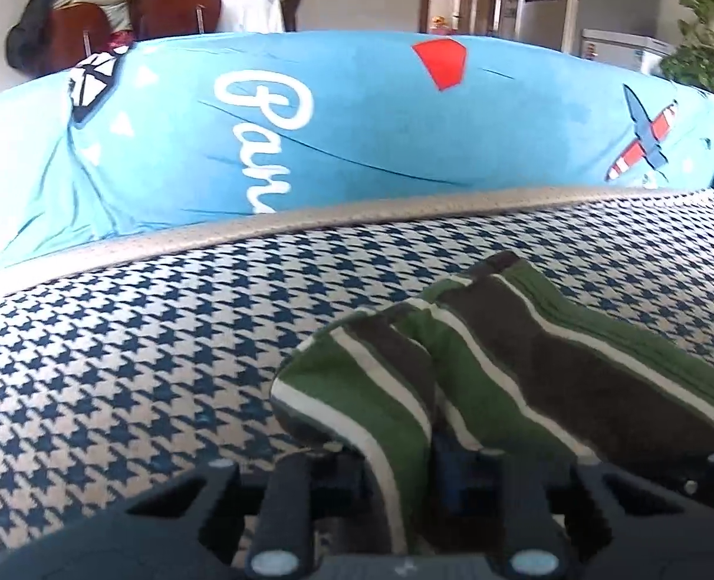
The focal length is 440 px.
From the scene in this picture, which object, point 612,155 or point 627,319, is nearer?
point 627,319

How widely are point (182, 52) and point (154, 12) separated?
4.349ft

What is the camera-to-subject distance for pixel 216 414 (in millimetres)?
207

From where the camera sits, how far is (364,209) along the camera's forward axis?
38.0 centimetres

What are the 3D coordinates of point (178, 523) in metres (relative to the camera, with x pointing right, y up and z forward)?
(-0.033, -0.040, 0.065)

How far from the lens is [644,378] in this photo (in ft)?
0.477

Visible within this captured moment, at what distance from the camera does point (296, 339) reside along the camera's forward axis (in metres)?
0.250

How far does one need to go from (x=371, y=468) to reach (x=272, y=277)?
20.6cm

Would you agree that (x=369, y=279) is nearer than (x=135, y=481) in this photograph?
No

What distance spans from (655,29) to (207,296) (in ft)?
8.611

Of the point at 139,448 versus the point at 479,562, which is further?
the point at 139,448

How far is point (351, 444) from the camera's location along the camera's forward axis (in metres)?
0.115

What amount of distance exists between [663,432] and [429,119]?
347mm

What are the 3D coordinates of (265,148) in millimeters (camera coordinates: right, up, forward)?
(-80, 123, 363)

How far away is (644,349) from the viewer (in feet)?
0.512

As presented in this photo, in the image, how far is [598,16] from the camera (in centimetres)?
167.0

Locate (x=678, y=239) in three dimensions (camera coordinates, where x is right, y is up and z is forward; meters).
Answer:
(0.333, 0.062, 0.370)

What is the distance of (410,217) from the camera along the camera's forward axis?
381mm

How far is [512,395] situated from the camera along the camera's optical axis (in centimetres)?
16.0

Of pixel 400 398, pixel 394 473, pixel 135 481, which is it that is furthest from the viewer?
pixel 135 481

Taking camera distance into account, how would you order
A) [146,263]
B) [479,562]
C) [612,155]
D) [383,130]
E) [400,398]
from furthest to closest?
1. [612,155]
2. [383,130]
3. [146,263]
4. [400,398]
5. [479,562]

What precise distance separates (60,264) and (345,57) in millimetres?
306

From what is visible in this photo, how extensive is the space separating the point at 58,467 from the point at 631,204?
578 millimetres
